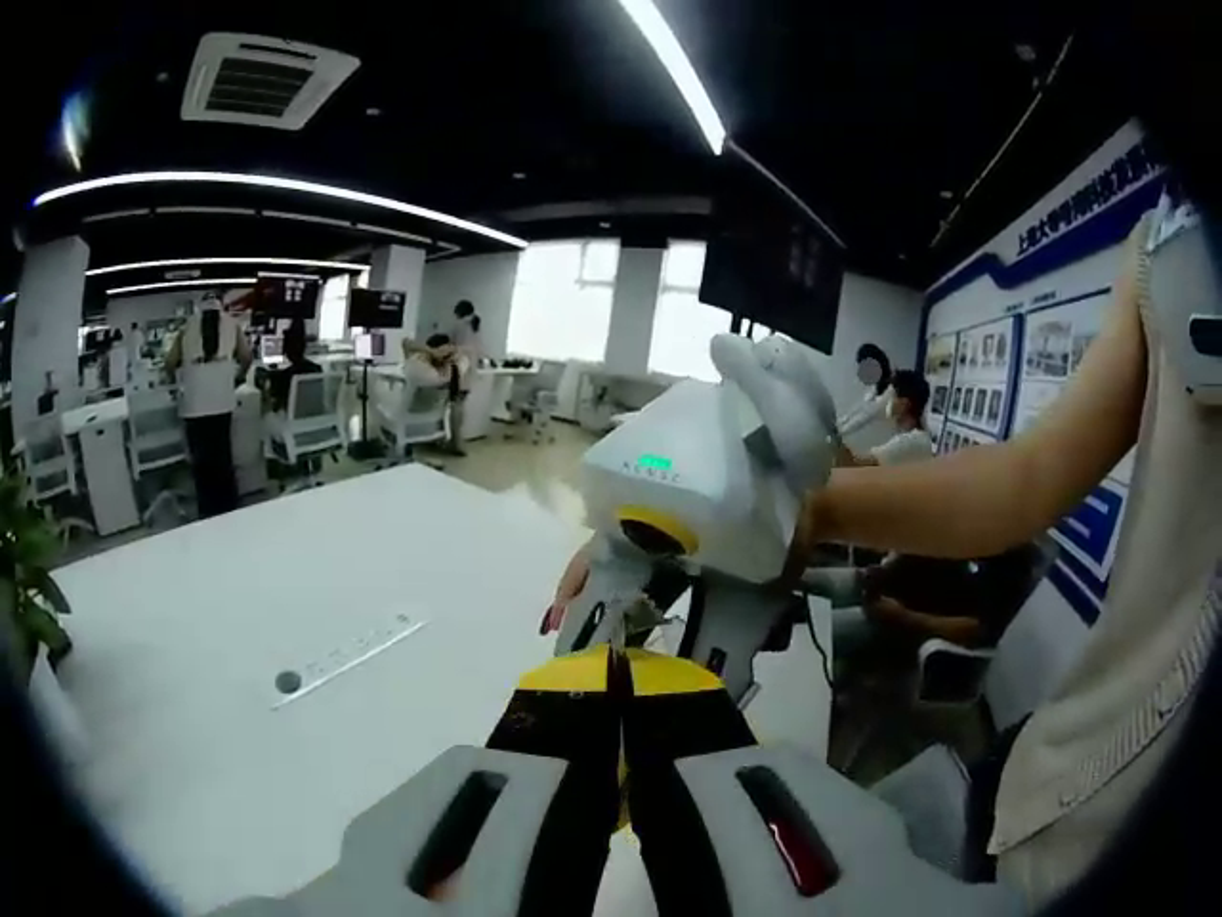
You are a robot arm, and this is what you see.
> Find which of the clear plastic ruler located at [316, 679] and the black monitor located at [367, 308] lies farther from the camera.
The black monitor.
